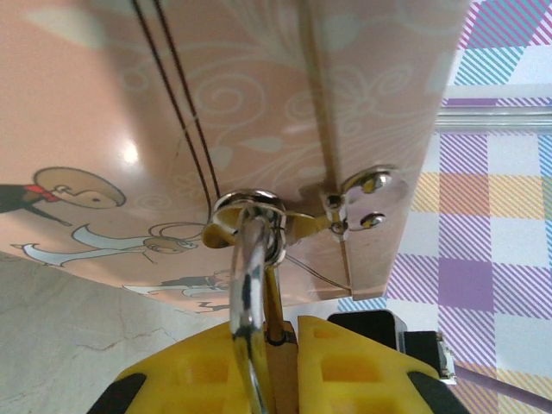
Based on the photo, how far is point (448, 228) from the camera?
0.641 metres

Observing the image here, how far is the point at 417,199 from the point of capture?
0.676 meters

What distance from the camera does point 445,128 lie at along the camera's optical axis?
702 mm

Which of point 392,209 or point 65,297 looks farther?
point 65,297

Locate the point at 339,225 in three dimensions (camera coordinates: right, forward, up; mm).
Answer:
(14, 72, -4)

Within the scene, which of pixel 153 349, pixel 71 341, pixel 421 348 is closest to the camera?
pixel 71 341

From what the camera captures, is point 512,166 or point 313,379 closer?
point 313,379

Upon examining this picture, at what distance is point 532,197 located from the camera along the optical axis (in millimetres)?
622

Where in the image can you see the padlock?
(246, 279)

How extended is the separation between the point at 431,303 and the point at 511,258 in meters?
0.161

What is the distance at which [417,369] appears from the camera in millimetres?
64

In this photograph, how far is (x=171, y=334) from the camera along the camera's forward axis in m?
0.230

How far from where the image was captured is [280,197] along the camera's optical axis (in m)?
0.063

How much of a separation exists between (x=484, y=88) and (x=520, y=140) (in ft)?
0.442

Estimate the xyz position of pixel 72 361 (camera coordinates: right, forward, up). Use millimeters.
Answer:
(-91, 154, -71)

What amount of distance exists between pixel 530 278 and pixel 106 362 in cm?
67.0

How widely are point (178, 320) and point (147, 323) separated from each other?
3.6 centimetres

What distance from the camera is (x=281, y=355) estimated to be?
0.246 ft
